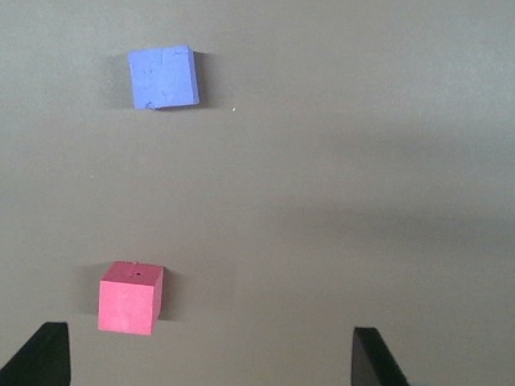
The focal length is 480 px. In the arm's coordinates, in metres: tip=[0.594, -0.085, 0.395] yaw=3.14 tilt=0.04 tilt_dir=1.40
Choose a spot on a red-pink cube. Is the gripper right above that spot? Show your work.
Red-pink cube: at (130, 298)
Spot straight below the gripper: (235, 181)
Gap right in the image ≈ -0.117 m
Gap up in the image ≈ -0.121 m
Image right, in the arm's axes = (cos(yaw), sin(yaw)) = (cos(3.14), sin(3.14)) = (-1.000, 0.002)
Image up, in the arm's axes = (-sin(yaw), cos(yaw)) = (-0.002, -1.000)
Move = gap right × image right + gap up × image up = -0.117 × (-1.000, 0.002) + (-0.121) × (-0.002, -1.000) = (0.117, 0.121) m
Target = tip + move = (0.594, -0.085) + (0.117, 0.121) = (0.711, 0.036) m
Distance to move = √(0.117² + 0.121²) = 0.168 m
Lined up (within 0.02 m)? 0.168 ≥ 0.02, so no
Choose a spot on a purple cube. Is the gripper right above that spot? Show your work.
Purple cube: at (164, 77)
Spot straight below the gripper: (235, 181)
Gap right in the image ≈ -0.069 m
Gap up in the image ≈ 0.117 m
Image right, in the arm's axes = (cos(yaw), sin(yaw)) = (cos(3.14), sin(3.14)) = (-1.000, 0.002)
Image up, in the arm's axes = (-sin(yaw), cos(yaw)) = (-0.002, -1.000)
Move = gap right × image right + gap up × image up = -0.069 × (-1.000, 0.002) + 0.117 × (-0.002, -1.000) = (0.069, -0.117) m
Target = tip + move = (0.594, -0.085) + (0.069, -0.117) = (0.663, -0.202) m
Distance to move = √(0.069² + (-0.117)²) = 0.136 m
Lined up (within 0.02 m)? 0.136 ≥ 0.02, so no
